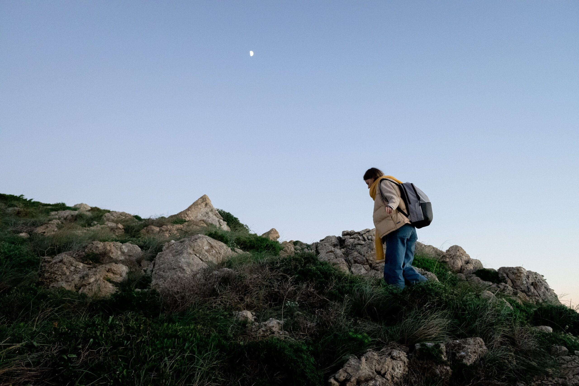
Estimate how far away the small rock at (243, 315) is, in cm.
567.2
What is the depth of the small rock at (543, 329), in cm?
659.8
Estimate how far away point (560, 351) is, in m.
5.625
